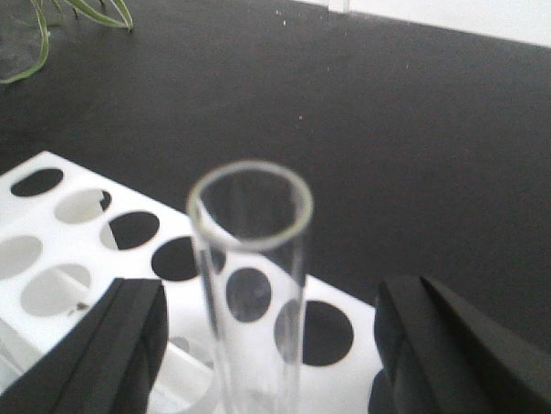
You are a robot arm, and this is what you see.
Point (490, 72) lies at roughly 49 centimetres from the camera.
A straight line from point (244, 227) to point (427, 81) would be 43 centimetres long.
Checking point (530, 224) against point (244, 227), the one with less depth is point (244, 227).
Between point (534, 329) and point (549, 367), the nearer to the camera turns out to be point (549, 367).
